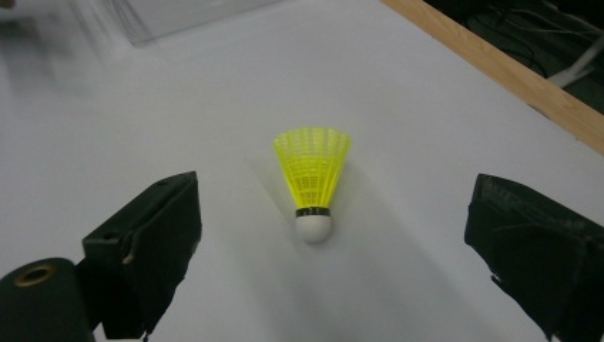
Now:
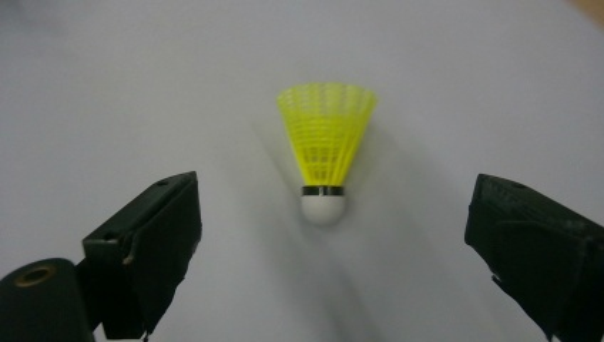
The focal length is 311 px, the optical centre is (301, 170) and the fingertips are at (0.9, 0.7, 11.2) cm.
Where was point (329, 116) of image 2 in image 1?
[316, 152]
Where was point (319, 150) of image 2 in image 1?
[309, 178]
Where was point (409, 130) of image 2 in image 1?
[379, 166]
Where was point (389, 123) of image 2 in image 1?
[363, 161]
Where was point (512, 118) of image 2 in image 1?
[462, 155]
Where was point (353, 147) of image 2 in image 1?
[336, 176]
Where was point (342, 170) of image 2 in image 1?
[328, 194]
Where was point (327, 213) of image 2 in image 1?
[317, 230]
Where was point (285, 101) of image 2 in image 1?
[281, 143]
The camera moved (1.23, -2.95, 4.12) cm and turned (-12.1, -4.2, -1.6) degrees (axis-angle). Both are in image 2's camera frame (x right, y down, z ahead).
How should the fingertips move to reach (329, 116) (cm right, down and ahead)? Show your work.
Match in image 1: (316, 152)
Lens distortion: small
With the camera's turn undone = (316, 152) rotated by (12.1, 4.2, 1.6) degrees = (341, 85)
Parallax in y = 85 - 116 = -31 px
Pixels from centre = 85 - 170 = -85 px
Depth = (focal length * move down - pixels from centre * move ahead) / parallax = (311 * (-2.95) - (-85) * 4.12) / (-31) = (-917.45 - (-350.2)) / (-31) = -567.25 / (-31) = 18.3 cm
Right of the camera = (x - centre x) * depth / focal length = (329 - 301) * 18.3 / 311 = 1.6 cm
Down from the camera = (y - centre y) * depth / focal length = (116 - 170) * 18.3 / 311 = -3.2 cm
Offset = (right, down, depth) - fingertips = (1.6, -3.2, 18.3) - (0.9, 0.7, 11.2) = (0.7, -3.9, 7.1) cm
Between the fingers? no
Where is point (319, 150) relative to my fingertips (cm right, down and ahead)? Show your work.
Match in image 1: (309, 178)
Lens distortion: small
With the camera's turn undone = (309, 178) rotated by (12.1, 4.2, 1.6) degrees = (333, 112)
Parallax in y = 112 - 150 = -38 px
Pixels from centre = 112 - 170 = -58 px
Depth = (focal length * move down - pixels from centre * move ahead) / parallax = (311 * (-2.95) - (-58) * 4.12) / (-38) = (-917.45 - (-238.96)) / (-38) = -678.49 / (-38) = 17.9 cm
Right of the camera = (x - centre x) * depth / focal length = (319 - 301) * 17.9 / 311 = 1.0 cm
Down from the camera = (y - centre y) * depth / focal length = (150 - 170) * 17.9 / 311 = -1.2 cm
Offset = (right, down, depth) - fingertips = (1.0, -1.2, 17.9) - (0.9, 0.7, 11.2) = (0.1, -1.9, 6.7) cm
Between the fingers? no
